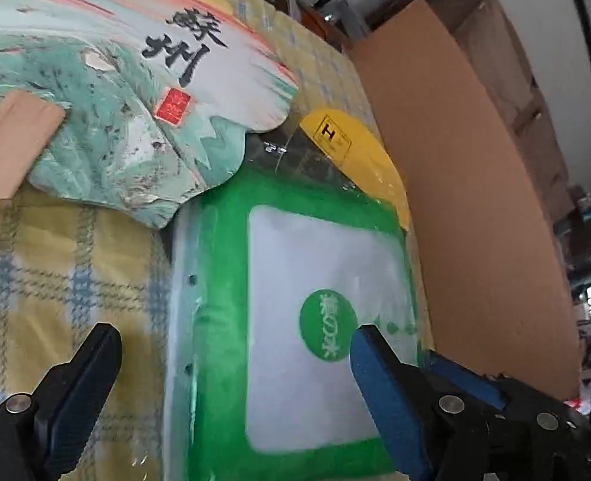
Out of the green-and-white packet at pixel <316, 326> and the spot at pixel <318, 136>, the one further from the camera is the spot at pixel <318, 136>.
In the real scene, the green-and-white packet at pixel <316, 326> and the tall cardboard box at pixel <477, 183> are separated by 0.195 m, point to point.
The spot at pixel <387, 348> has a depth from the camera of 0.106 m.
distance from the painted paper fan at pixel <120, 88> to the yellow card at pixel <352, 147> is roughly 0.139 m
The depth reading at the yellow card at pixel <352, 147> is 0.217 m.
